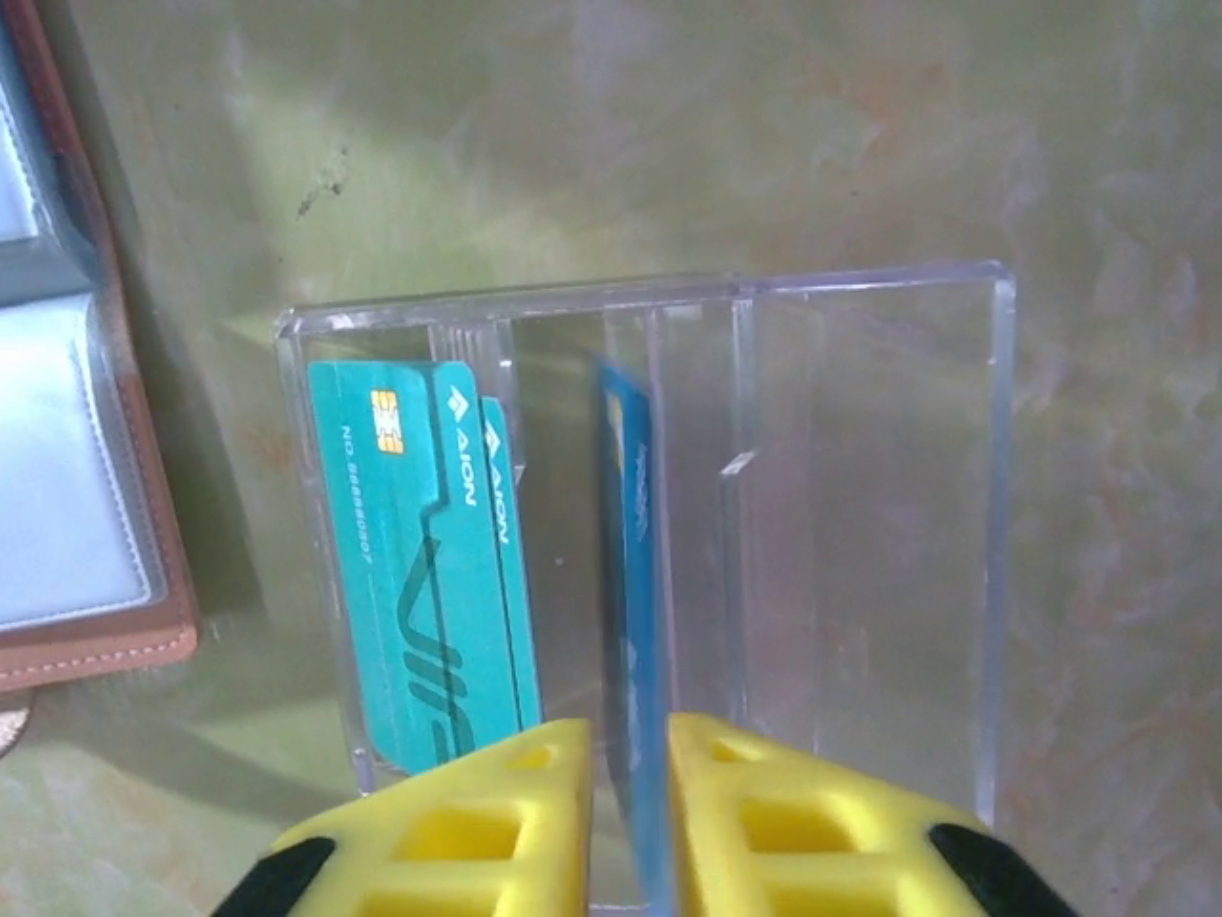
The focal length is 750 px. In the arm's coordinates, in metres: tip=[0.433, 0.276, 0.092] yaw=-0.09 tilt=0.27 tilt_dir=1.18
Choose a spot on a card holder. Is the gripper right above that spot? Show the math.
Card holder: at (96, 597)
Going straight down, the gripper lands at: (600, 565)
Error right in the image ~ -0.104 m
Error up in the image ~ 0.002 m
Image right, in the arm's axes = (cos(yaw), sin(yaw)) = (cos(-0.09), sin(-0.09)) = (0.996, -0.090)
Image up, in the arm's axes = (-sin(yaw), cos(yaw)) = (0.090, 0.996)
Move = error right * image right + error up * image up = -0.104 * (0.996, -0.090) + 0.002 * (0.090, 0.996) = (-0.103, 0.011) m
Goal = tip + move = (0.433, 0.276) + (-0.103, 0.011) = (0.330, 0.287) m
Length of the move = sqrt((-0.103)**2 + 0.011**2) = 0.104 m
Lined up (within 0.02 m)? 0.104 >= 0.02, so no
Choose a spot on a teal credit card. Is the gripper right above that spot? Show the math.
Teal credit card: at (409, 467)
Going straight down, the gripper lands at: (600, 565)
Error right in the image ~ -0.034 m
Error up in the image ~ 0.030 m
Image right, in the arm's axes = (cos(yaw), sin(yaw)) = (cos(-0.09), sin(-0.09)) = (0.996, -0.090)
Image up, in the arm's axes = (-sin(yaw), cos(yaw)) = (0.090, 0.996)
Move = error right * image right + error up * image up = -0.034 * (0.996, -0.090) + 0.030 * (0.090, 0.996) = (-0.031, 0.033) m
Goal = tip + move = (0.433, 0.276) + (-0.031, 0.033) = (0.402, 0.309) m
Length of the move = sqrt((-0.031)**2 + 0.033**2) = 0.045 m
Lined up (within 0.02 m)? 0.045 >= 0.02, so no
